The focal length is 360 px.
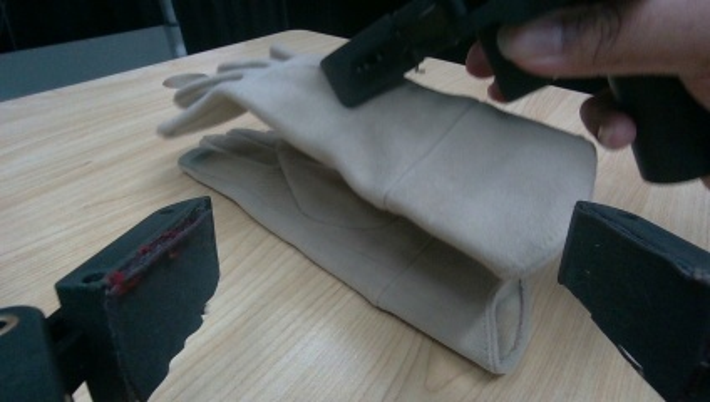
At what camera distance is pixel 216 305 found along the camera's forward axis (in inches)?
6.68

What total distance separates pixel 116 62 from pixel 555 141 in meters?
1.75

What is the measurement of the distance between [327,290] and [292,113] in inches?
3.39

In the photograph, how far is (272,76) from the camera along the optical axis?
0.18 metres

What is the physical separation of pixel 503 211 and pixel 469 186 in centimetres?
1.5

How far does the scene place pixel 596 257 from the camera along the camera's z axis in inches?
2.95

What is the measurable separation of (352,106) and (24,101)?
0.39 metres

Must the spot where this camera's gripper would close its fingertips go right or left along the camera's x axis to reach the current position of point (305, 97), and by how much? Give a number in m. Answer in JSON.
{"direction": "left", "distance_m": 0.033}

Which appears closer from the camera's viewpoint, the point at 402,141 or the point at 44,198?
the point at 402,141

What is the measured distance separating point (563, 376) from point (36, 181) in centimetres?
33.3

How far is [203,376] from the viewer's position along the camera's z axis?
0.470 ft

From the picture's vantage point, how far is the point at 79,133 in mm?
308

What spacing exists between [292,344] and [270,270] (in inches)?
1.75

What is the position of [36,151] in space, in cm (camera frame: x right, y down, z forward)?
(-25.0, -3.8, 28.3)

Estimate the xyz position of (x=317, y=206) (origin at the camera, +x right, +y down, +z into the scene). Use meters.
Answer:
(-0.022, 0.004, 0.220)

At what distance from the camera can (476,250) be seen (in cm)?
13.5

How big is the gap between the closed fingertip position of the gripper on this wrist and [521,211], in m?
0.06

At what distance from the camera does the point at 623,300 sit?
0.07m

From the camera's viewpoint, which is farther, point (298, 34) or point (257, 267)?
point (298, 34)

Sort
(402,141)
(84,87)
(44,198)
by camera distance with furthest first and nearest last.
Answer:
(84,87)
(44,198)
(402,141)

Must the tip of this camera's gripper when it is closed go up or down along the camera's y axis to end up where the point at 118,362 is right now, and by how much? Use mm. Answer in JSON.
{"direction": "down", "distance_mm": 21}

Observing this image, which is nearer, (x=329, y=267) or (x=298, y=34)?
(x=329, y=267)

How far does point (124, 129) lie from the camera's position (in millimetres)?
312

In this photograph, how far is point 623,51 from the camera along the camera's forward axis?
0.11 metres

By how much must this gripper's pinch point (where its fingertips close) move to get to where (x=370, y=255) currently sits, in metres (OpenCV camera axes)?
(-0.001, 0.023, 0.082)

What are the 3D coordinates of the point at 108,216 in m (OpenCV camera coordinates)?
(-0.150, 0.010, 0.220)

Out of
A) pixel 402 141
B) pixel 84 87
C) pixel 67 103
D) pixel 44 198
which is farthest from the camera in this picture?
pixel 84 87
